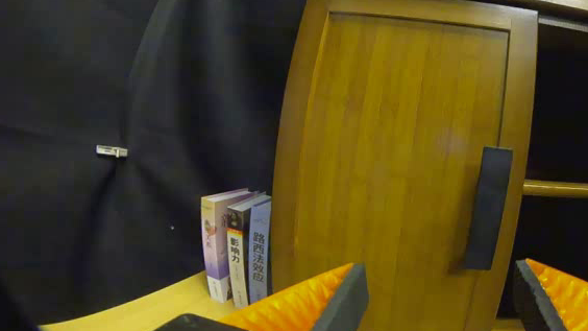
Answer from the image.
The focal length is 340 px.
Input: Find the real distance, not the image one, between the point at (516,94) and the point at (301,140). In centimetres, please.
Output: Approximately 24.5 centimeters
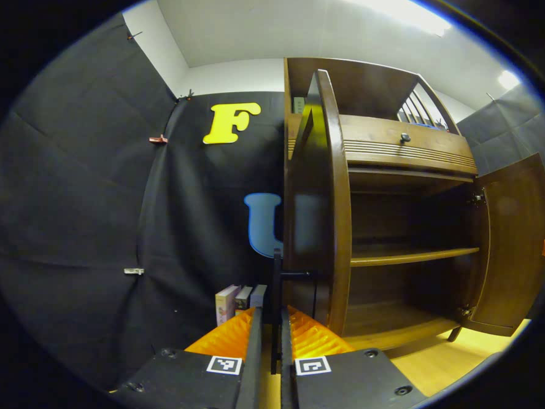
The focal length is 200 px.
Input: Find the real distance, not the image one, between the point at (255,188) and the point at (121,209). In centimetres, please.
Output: Approximately 59.5 centimeters
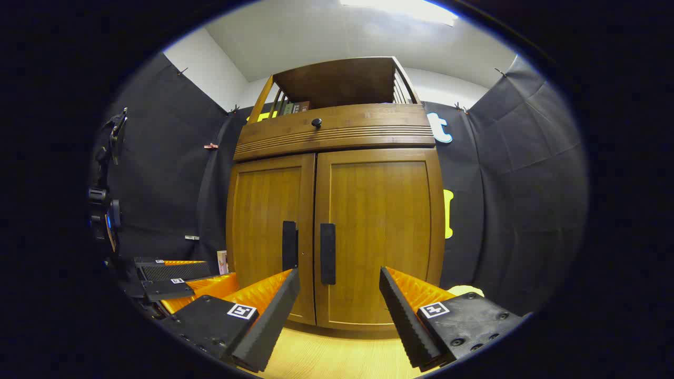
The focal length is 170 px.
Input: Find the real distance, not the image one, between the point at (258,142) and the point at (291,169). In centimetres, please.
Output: Approximately 16.2 centimeters
